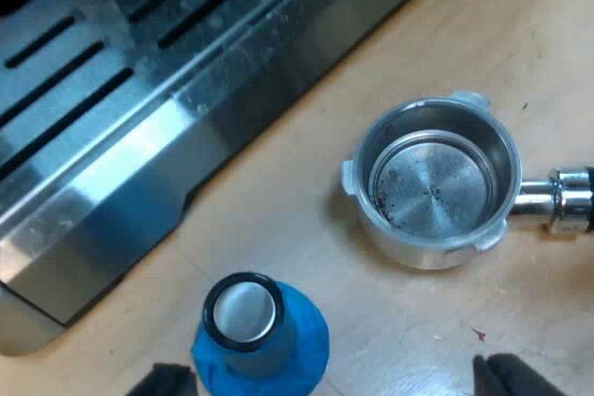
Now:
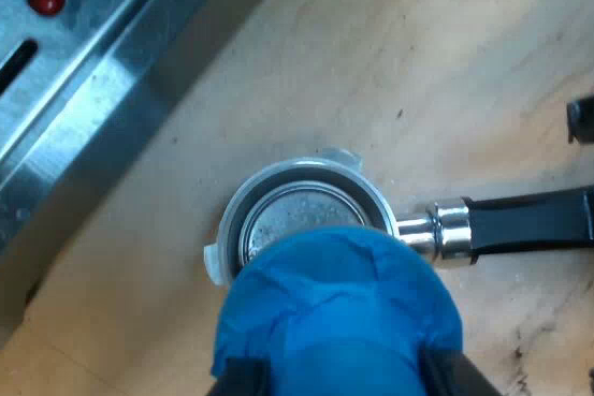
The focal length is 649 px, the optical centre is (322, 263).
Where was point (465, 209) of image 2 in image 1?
[586, 174]
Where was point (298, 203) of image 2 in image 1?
[426, 152]
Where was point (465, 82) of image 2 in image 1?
[588, 87]
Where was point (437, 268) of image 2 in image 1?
[554, 241]
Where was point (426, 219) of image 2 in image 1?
[548, 182]
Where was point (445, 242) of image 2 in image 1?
[564, 201]
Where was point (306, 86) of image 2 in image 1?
[441, 78]
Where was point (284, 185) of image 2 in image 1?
[415, 132]
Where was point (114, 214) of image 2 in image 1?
[262, 162]
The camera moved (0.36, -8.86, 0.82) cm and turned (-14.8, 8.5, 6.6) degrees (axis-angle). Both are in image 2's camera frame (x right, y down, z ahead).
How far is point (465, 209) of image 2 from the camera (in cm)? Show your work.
Same point in image 1: (586, 174)
Lens distortion: small
Corrected for the turn = (586, 174) rotated by (14.8, -8.5, -6.6) degrees = (473, -24)
Parallax in y = -24 - 209 = -233 px
Pixels from centre = -24 - 263 = -287 px
Depth = (focal length * move down - pixels from centre * move ahead) / parallax = (649 * (-8.86) - (-287) * 0.82) / (-233) = (-5750.14 - (-235.34)) / (-233) = -5514.8 / (-233) = 23.7 cm
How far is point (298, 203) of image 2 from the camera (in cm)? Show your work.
Same point in image 1: (426, 152)
Lens distortion: small
Corrected for the turn = (426, 152) rotated by (14.8, -8.5, -6.6) degrees = (309, -37)
Parallax in y = -37 - 203 = -240 px
Pixels from centre = -37 - 263 = -300 px
Depth = (focal length * move down - pixels from centre * move ahead) / parallax = (649 * (-8.86) - (-300) * 0.82) / (-240) = (-5750.14 - (-246)) / (-240) = -5504.14 / (-240) = 22.9 cm
